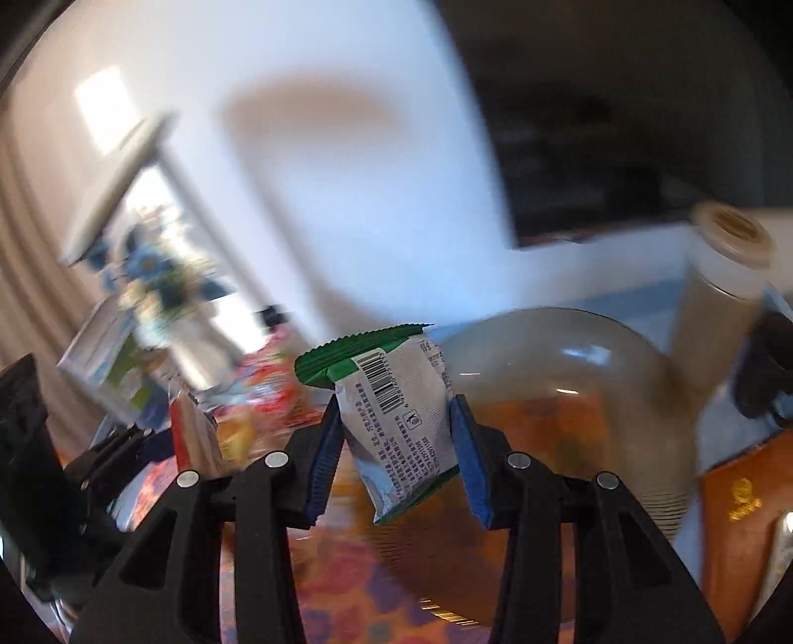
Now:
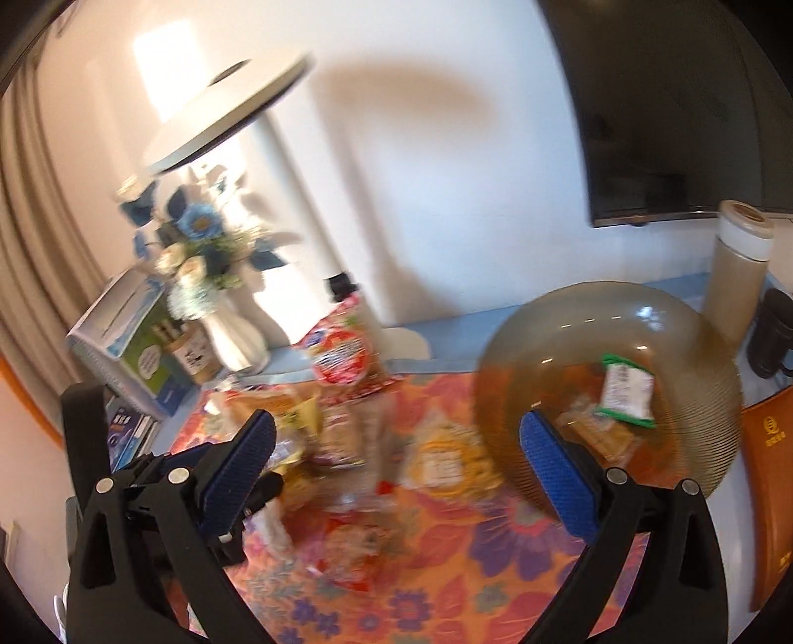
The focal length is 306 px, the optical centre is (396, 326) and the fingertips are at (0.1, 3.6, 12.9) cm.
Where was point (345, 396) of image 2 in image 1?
[277, 425]
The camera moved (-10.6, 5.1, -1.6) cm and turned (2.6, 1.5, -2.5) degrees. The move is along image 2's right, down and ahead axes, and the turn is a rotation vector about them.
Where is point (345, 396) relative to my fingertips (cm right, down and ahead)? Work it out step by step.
In image 1: (277, 425)
Lens distortion: too large to triangulate
Estimated depth ≈ 36.8 cm
Right of the camera ≈ -6.3 cm
Down from the camera ≈ 8.6 cm
Offset = (right, down, depth) − fingertips = (-6.3, 8.6, 36.8) − (0.1, 3.6, 12.9) = (-6.4, 5.0, 23.9) cm
Between the fingers? no
